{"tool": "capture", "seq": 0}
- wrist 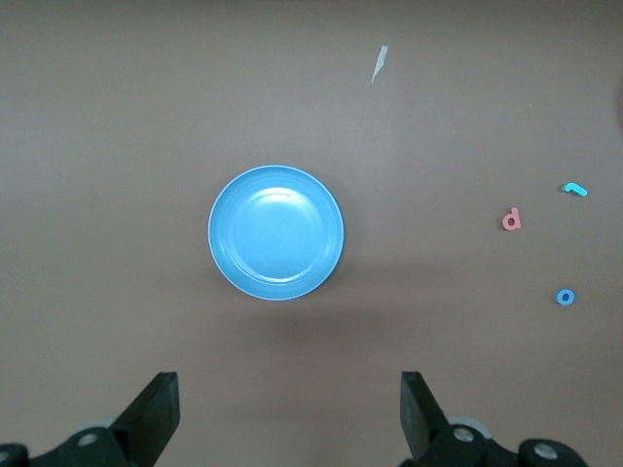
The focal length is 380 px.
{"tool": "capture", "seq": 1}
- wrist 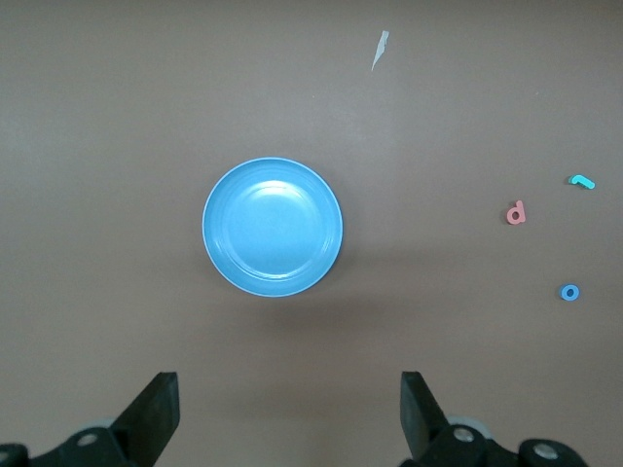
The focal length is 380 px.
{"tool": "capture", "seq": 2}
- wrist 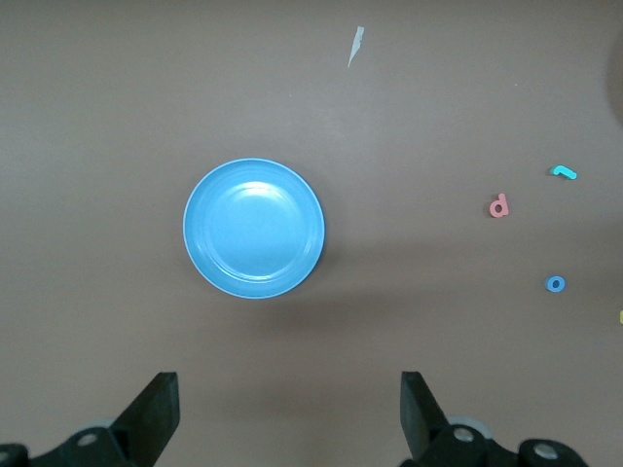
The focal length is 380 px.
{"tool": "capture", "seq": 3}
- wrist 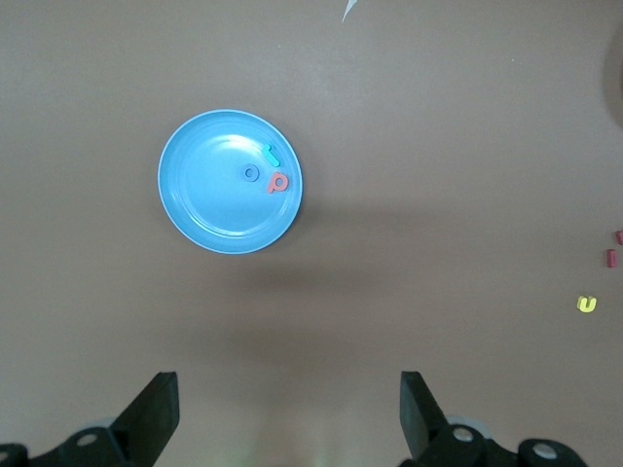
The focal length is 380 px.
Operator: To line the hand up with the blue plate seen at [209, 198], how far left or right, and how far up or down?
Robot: Left: 5.5 in, up: 3.3 in
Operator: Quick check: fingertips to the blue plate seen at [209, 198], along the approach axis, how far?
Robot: Approximately 15.1 in
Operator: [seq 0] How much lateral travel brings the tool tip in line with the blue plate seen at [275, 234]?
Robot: Left: 2.0 in
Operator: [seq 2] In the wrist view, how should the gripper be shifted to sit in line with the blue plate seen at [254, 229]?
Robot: Left: 3.0 in, up: 1.6 in
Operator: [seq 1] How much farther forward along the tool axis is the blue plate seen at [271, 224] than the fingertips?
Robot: Approximately 15.3 in
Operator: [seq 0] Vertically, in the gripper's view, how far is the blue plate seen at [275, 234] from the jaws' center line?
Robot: Up: 1.3 in
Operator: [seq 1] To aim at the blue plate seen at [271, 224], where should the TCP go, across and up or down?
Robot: Left: 2.0 in, up: 1.8 in
